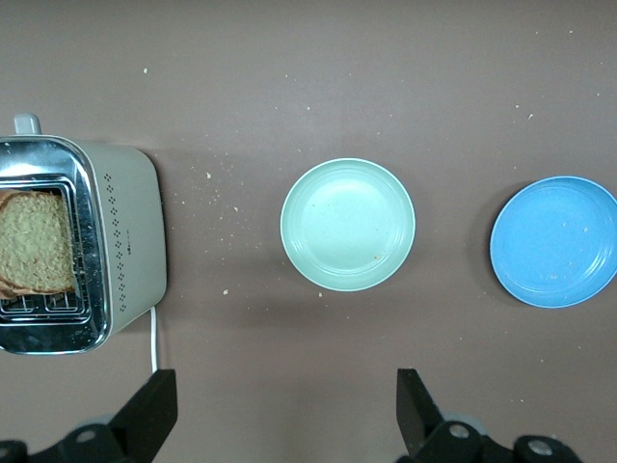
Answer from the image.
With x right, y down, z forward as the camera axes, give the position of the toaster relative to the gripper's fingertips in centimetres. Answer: -22.3, -12.2, 25.8
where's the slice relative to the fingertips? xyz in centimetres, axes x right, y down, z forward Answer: -27.3, -5.6, 21.5
